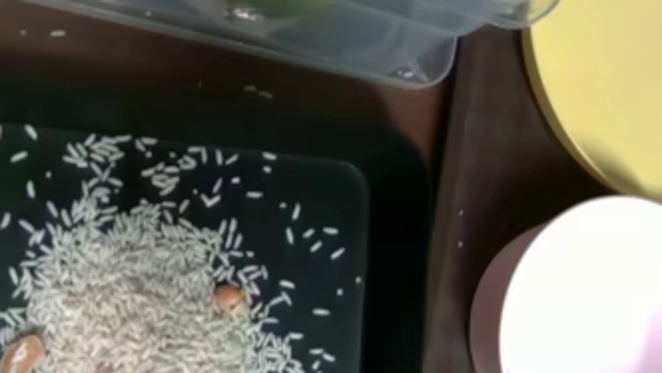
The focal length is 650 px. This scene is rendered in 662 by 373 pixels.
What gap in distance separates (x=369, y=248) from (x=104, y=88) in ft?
0.440

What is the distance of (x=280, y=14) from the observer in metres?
0.263

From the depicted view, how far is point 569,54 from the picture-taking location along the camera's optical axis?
0.336 metres

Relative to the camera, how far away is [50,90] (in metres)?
0.235

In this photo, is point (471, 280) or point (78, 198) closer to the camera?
point (78, 198)

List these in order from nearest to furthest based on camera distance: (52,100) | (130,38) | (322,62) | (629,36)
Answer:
1. (52,100)
2. (130,38)
3. (322,62)
4. (629,36)

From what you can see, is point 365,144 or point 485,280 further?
point 485,280

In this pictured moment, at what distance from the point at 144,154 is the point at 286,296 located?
3.36 inches

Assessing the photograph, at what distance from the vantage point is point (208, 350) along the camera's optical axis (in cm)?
26.0

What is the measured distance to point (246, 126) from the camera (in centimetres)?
26.4

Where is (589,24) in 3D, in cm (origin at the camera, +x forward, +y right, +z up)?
(34.2, 13.0, 8.2)

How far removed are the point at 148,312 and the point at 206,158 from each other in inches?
2.71

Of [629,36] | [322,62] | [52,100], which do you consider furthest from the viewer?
[629,36]

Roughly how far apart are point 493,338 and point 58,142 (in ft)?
0.641

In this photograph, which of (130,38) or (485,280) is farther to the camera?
(485,280)

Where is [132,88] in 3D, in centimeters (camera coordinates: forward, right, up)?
(24.3, -7.6, 3.7)

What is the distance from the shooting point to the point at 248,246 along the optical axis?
0.907 feet

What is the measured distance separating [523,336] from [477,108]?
0.110 m

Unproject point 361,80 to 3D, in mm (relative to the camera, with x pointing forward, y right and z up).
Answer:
(303, 13, 48)

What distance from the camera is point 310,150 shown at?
28.4cm

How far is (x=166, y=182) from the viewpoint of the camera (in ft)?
0.879

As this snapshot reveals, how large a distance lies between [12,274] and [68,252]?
0.023 meters

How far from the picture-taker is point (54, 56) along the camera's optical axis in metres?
0.262
